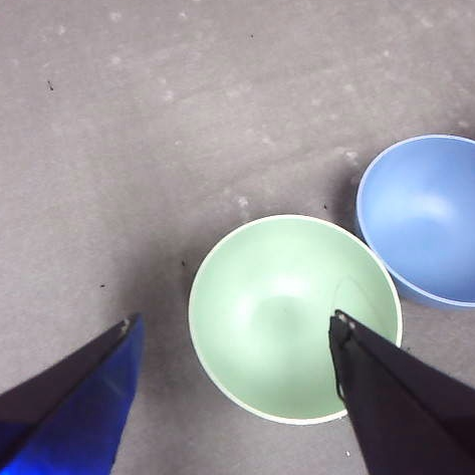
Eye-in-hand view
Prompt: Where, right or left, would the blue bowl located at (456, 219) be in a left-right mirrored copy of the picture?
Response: Left

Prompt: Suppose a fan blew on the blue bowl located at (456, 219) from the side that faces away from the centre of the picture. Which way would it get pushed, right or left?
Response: Left

